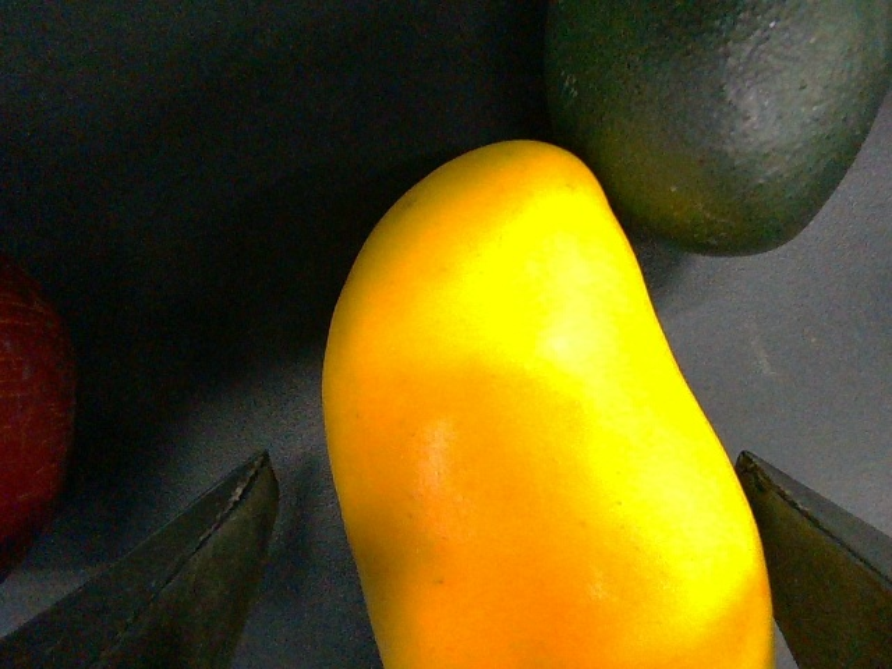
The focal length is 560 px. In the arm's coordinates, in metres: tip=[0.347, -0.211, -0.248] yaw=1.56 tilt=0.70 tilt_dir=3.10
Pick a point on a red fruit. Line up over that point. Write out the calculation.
Red fruit: pixel (28, 404)
Going straight down, the gripper lands at: (490, 465)
Gap right in the picture ≈ -0.074 m
Gap up in the picture ≈ 0.009 m
Picture right, in the arm's axes = (cos(yaw), sin(yaw)) = (cos(1.56), sin(1.56)) = (0.011, 1.000)
Picture up, in the arm's axes = (-sin(yaw), cos(yaw)) = (-1.000, 0.011)
Move = gap right × picture right + gap up × picture up = -0.074 × (0.011, 1.000) + 0.009 × (-1.000, 0.011) = (-0.010, -0.074) m
Goal = tip + move = (0.347, -0.211) + (-0.010, -0.074) = (0.337, -0.285) m
Distance to move = √((-0.010)² + (-0.074)²) = 0.075 m
Lined up before moving (within 0.02 m)? 0.075 ≥ 0.02, so no
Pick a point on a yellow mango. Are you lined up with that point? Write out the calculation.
Yellow mango: pixel (530, 446)
Going straight down, the gripper lands at: (490, 465)
Gap right in the picture ≈ 0.002 m
Gap up in the picture ≈ 0.004 m
Picture right, in the arm's axes = (cos(yaw), sin(yaw)) = (cos(1.56), sin(1.56)) = (0.011, 1.000)
Picture up, in the arm's axes = (-sin(yaw), cos(yaw)) = (-1.000, 0.011)
Move = gap right × picture right + gap up × picture up = 0.002 × (0.011, 1.000) + 0.004 × (-1.000, 0.011) = (-0.004, 0.002) m
Goal = tip + move = (0.347, -0.211) + (-0.004, 0.002) = (0.343, -0.209) m
Distance to move = √((-0.004)² + 0.002²) = 0.004 m
Lined up (within 0.02 m)? 0.004 < 0.02, so yes
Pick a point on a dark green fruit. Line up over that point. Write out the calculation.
Dark green fruit: pixel (711, 113)
Going straight down, the gripper lands at: (490, 465)
Gap right in the picture ≈ 0.029 m
Gap up in the picture ≈ 0.052 m
Picture right, in the arm's axes = (cos(yaw), sin(yaw)) = (cos(1.56), sin(1.56)) = (0.011, 1.000)
Picture up, in the arm's axes = (-sin(yaw), cos(yaw)) = (-1.000, 0.011)
Move = gap right × picture right + gap up × picture up = 0.029 × (0.011, 1.000) + 0.052 × (-1.000, 0.011) = (-0.052, 0.030) m
Goal = tip + move = (0.347, -0.211) + (-0.052, 0.030) = (0.295, -0.181) m
Distance to move = √((-0.052)² + 0.030²) = 0.060 m
Lined up before moving (within 0.02 m)? 0.060 ≥ 0.02, so no
